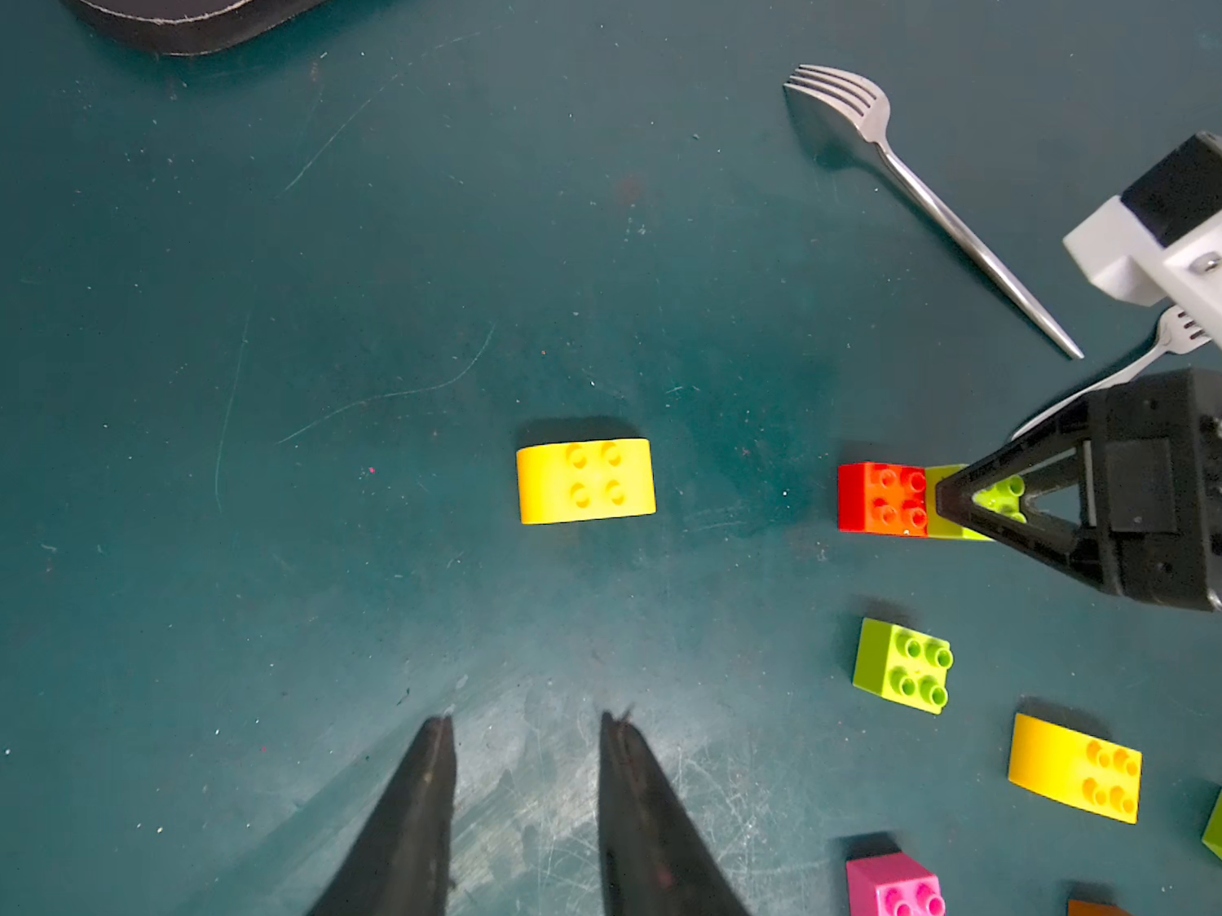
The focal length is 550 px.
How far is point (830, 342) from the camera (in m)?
0.29
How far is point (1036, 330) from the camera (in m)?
0.32
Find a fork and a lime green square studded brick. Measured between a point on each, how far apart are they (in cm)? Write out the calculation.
Fork: pixel (853, 99), depth ~ 29.1 cm
Lime green square studded brick: pixel (902, 658), depth ~ 25.3 cm
Difference across the image ~ 26.5 cm
Depth difference = 29.1 - 25.3 = 3.8 cm
Straight-line distance = sqrt(difference across the image**2 + depth difference**2) = sqrt(26.5**2 + 3.8**2) = 26.8 cm
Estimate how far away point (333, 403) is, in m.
0.24
